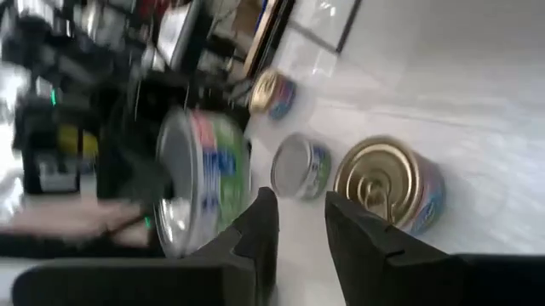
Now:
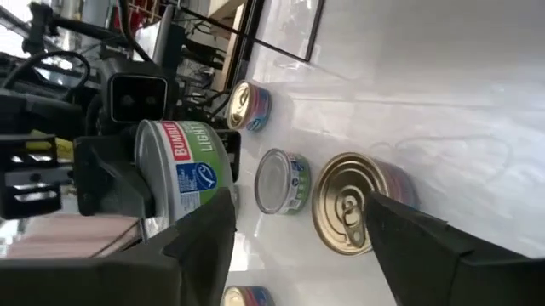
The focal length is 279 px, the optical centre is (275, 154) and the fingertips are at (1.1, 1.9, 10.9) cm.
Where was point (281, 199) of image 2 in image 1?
[299, 182]
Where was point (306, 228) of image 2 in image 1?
[320, 214]
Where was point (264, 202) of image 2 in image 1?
[280, 185]
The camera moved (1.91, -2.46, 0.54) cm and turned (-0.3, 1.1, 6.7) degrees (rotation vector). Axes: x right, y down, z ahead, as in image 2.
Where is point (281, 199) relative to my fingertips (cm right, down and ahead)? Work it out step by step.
Match in image 1: (299, 182)
Lens distortion: small
Without the rotation = (299, 182) rotated by (0.3, -1.1, -6.7) degrees = (297, 178)
Disparity in y = 178 - 199 = -21 px
Pixels from centre = 178 - 154 = 24 px
Depth = (focal length × move down - pixels from centre × move ahead) / disparity = (279 × (-2.46) - 24 × 0.54) / (-21) = (-686.34 - 12.96) / (-21) = -699.3 / (-21) = 33.3 cm
Right of the camera = (x - centre x) × depth / focal length = (281 - 275) × 33.3 / 279 = 0.7 cm
Down from the camera = (y - centre y) × depth / focal length = (199 - 154) × 33.3 / 279 = 5.4 cm
Offset = (right, down, depth) - fingertips = (0.7, 5.4, 33.3) - (1.1, 1.9, 10.9) = (-0.4, 3.5, 22.4) cm
If I closed now, would that point be between the fingertips? no
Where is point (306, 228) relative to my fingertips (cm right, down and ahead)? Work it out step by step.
Match in image 1: (320, 214)
Lens distortion: small
Without the rotation = (320, 214) rotated by (0.3, -1.1, -6.7) degrees = (321, 207)
Disparity in y = 207 - 228 = -21 px
Pixels from centre = 207 - 154 = 53 px
Depth = (focal length × move down - pixels from centre × move ahead) / disparity = (279 × (-2.46) - 53 × 0.54) / (-21) = (-686.34 - 28.62) / (-21) = -714.96 / (-21) = 34.0 cm
Right of the camera = (x - centre x) × depth / focal length = (306 - 275) × 34.0 / 279 = 3.8 cm
Down from the camera = (y - centre y) × depth / focal length = (228 - 154) × 34.0 / 279 = 9.0 cm
Offset = (right, down, depth) - fingertips = (3.8, 9.0, 34.0) - (1.1, 1.9, 10.9) = (2.7, 7.1, 23.1) cm
If I closed now, would that point be between the fingertips? no
